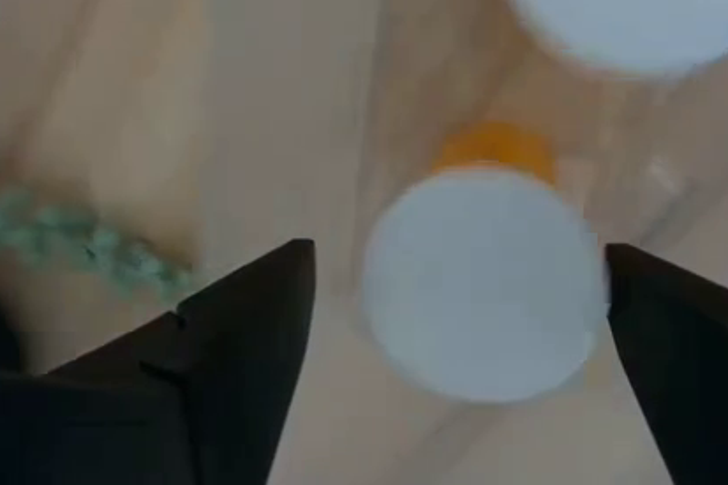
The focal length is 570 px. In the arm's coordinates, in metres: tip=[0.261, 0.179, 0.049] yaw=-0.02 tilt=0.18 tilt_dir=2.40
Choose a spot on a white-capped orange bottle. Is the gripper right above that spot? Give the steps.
White-capped orange bottle: pixel (482, 281)
Where the gripper would land: (471, 274)
Error right in the image ~ 0.004 m
Error up in the image ~ 0.015 m
Image right, in the arm's axes = (cos(yaw), sin(yaw)) = (cos(-0.02), sin(-0.02)) = (1.000, -0.020)
Image up, in the arm's axes = (-sin(yaw), cos(yaw)) = (0.020, 1.000)
Move = error right * image right + error up * image up = 0.004 * (1.000, -0.020) + 0.015 * (0.020, 1.000) = (0.004, 0.015) m
Goal = tip + move = (0.261, 0.179) + (0.004, 0.015) = (0.265, 0.194) m
Distance to move = sqrt(0.004**2 + 0.015**2) = 0.016 m
Lined up (within 0.02 m)? 0.016 < 0.02, so yes
